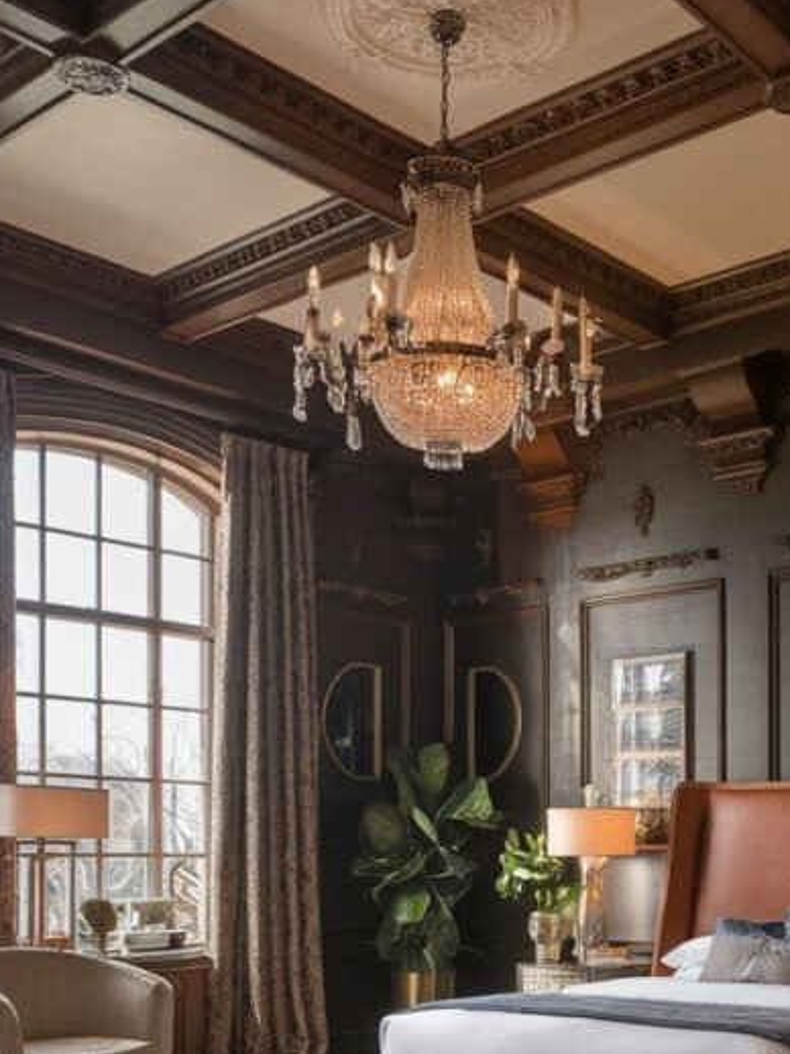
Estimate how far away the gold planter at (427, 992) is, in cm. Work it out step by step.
Edge pixels: (393, 990), (455, 989)
Real size ≈ 32.3 cm
Size in pixels = √((455 - 393)² + (990 - 989)²) = 62 px
Focal length ≈ 1590 px
Distance from the camera = focal length · real size / size in pixels = 1590 · 32.3 / 62 = 828.3 cm
